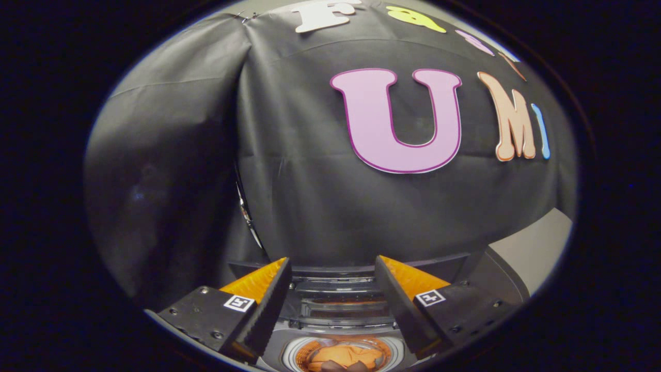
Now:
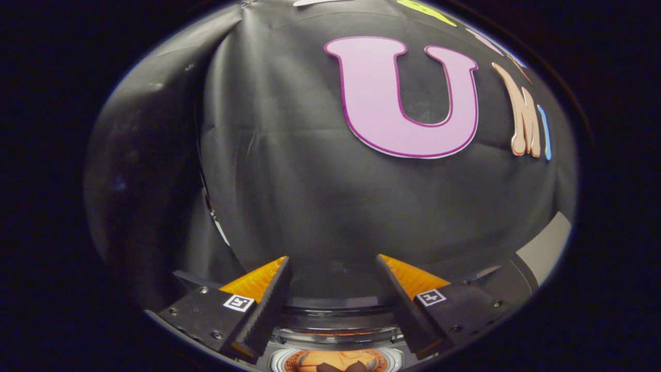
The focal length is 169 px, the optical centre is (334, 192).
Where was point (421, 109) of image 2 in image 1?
[410, 133]
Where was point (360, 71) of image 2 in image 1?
[360, 105]
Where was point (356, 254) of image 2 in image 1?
[365, 254]
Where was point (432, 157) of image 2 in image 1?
[422, 171]
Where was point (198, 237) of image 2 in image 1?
[235, 240]
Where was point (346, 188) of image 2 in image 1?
[354, 200]
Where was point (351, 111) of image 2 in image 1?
[355, 139]
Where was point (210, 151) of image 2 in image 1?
[249, 173]
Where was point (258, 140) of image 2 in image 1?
[285, 164]
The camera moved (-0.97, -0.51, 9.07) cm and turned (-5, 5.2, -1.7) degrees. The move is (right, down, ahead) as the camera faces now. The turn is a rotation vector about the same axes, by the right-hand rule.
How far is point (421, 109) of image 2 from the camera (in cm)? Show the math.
Same point in image 1: (410, 133)
Lens distortion: too large to triangulate
Estimated depth ~ 23.9 cm
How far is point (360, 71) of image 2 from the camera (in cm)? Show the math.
Same point in image 1: (360, 105)
Lens distortion: too large to triangulate
Estimated depth ~ 22.0 cm
